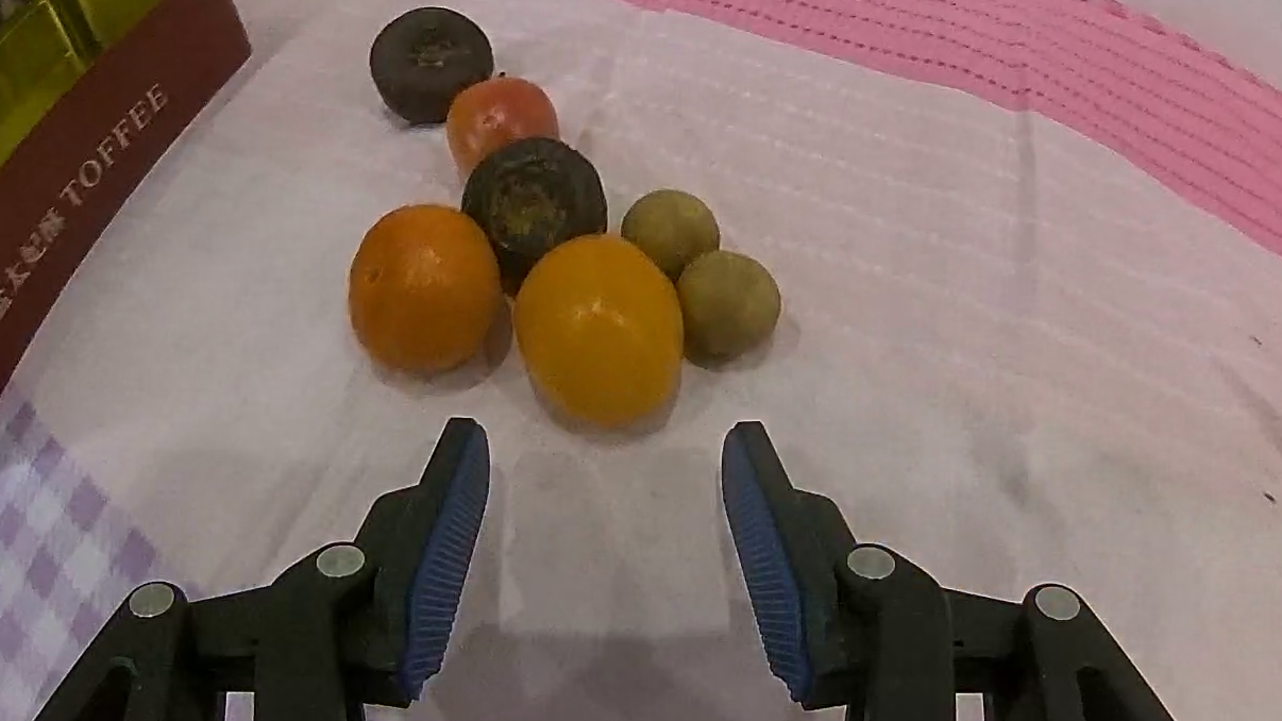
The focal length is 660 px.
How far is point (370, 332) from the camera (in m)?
0.139
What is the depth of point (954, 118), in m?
0.202
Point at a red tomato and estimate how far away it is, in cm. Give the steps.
Location: (501, 110)
Edge pixels: (448, 138), (548, 97)
Apparent span = √((548 - 448)² + (138 - 97)²) = 108 px
Actual span ≈ 3.0 cm
Distance from the camera = focal length × actual span / apparent span = 660 × 3.0 / 108 = 18.3 cm
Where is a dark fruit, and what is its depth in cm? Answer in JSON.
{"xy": [429, 52], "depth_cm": 20.1}
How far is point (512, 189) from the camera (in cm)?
15.4
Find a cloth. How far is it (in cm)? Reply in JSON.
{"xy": [1115, 325], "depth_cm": 14.8}
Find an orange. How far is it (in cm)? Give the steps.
Location: (595, 311)
Edge pixels: (565, 242), (638, 418)
Apparent span = √((638 - 565)² + (418 - 242)²) = 191 px
Actual span ≈ 3.9 cm
Distance from the camera = focal length × actual span / apparent span = 660 × 3.9 / 191 = 13.5 cm
